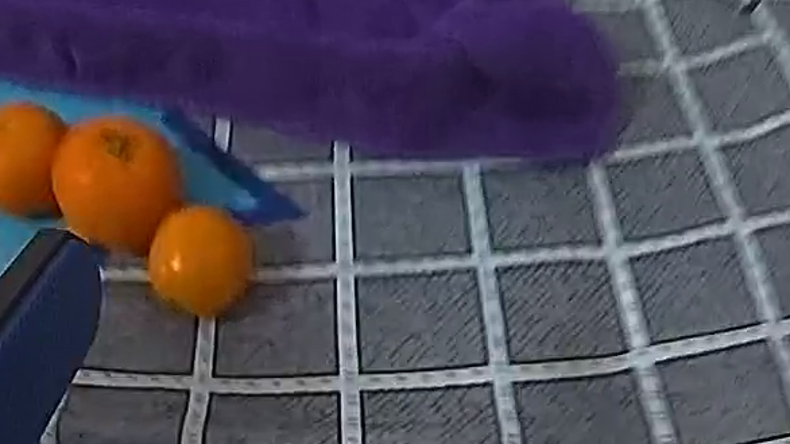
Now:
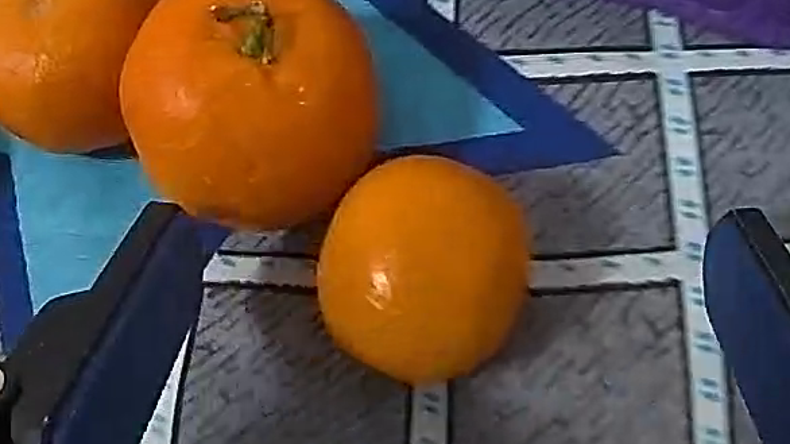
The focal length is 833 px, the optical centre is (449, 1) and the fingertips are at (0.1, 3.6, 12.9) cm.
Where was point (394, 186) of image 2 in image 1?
[184, 218]
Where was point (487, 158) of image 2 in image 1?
[240, 218]
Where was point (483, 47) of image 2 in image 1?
[241, 162]
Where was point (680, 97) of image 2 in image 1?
[344, 187]
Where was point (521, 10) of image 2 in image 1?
[264, 142]
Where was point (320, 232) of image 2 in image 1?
[149, 245]
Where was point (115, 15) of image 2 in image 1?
[45, 141]
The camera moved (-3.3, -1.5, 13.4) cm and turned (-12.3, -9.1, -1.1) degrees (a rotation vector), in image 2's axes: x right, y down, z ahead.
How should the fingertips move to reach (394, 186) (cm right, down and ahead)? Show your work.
Same point in image 1: (184, 218)
Lens distortion: too large to triangulate
Depth ≈ 11.5 cm
Right of the camera = (x − centre x) × depth ÷ focal length = (394 − 449) × 11.5 ÷ 833 = -0.8 cm
Down from the camera = (y − centre y) × depth ÷ focal length = (186 − 1) × 11.5 ÷ 833 = 2.6 cm
Offset = (right, down, depth) − fingertips = (-0.8, 2.6, 11.5) − (0.1, 3.6, 12.9) = (-0.9, -1.0, -1.4) cm
Would closing now pinch that exact spot? maybe
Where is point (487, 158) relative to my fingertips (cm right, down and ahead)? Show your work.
Same point in image 1: (240, 218)
Lens distortion: too large to triangulate
Depth ≈ 14.4 cm
Right of the camera = (x − centre x) × depth ÷ focal length = (487 − 449) × 14.4 ÷ 833 = 0.7 cm
Down from the camera = (y − centre y) × depth ÷ focal length = (158 − 1) × 14.4 ÷ 833 = 2.7 cm
Offset = (right, down, depth) − fingertips = (0.7, 2.7, 14.4) − (0.1, 3.6, 12.9) = (0.6, -0.9, 1.5) cm
Would closing now pinch that exact spot? no
